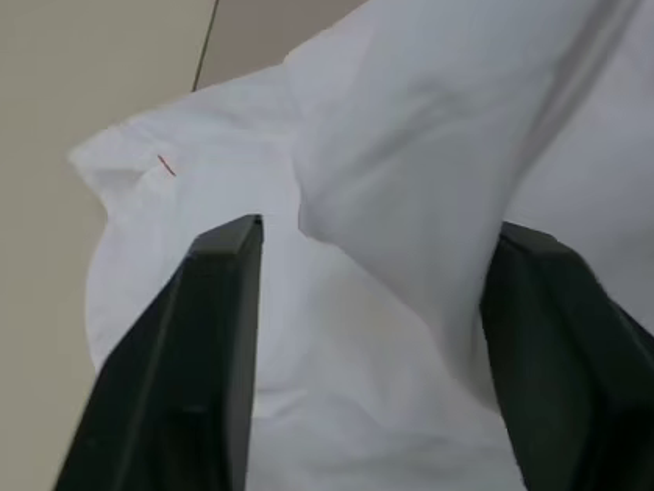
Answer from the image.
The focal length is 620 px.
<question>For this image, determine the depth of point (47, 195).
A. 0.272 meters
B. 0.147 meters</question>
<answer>A.</answer>
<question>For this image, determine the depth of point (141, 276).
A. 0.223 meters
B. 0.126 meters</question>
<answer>A.</answer>
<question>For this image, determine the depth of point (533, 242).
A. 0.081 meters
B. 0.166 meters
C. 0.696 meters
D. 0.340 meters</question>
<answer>A.</answer>
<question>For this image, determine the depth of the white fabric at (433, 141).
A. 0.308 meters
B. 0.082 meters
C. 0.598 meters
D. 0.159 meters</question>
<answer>B.</answer>
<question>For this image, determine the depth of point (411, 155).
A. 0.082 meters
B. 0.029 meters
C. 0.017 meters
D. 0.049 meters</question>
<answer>A.</answer>
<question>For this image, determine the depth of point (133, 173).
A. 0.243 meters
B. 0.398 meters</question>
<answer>A.</answer>
